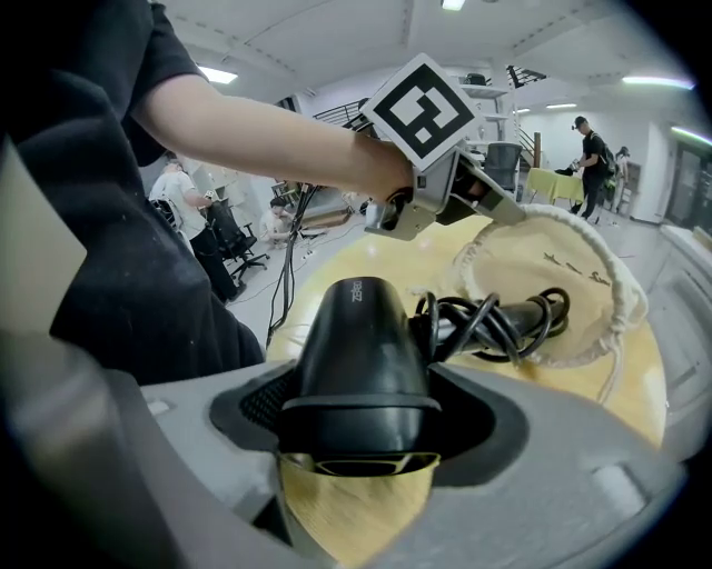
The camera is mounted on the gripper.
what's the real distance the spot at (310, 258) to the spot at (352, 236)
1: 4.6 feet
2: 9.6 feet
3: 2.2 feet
3: 2.2 feet
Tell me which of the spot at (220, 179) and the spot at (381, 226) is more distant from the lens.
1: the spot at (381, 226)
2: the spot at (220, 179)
2: the spot at (220, 179)
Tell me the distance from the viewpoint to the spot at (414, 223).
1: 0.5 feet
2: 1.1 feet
1: 0.5 feet
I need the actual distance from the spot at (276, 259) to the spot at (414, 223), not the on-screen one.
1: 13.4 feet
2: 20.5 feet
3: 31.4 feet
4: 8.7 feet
4: 8.7 feet
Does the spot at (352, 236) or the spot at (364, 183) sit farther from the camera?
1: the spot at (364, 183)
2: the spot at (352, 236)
2: the spot at (352, 236)
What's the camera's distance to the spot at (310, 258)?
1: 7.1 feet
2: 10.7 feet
1: 7.1 feet
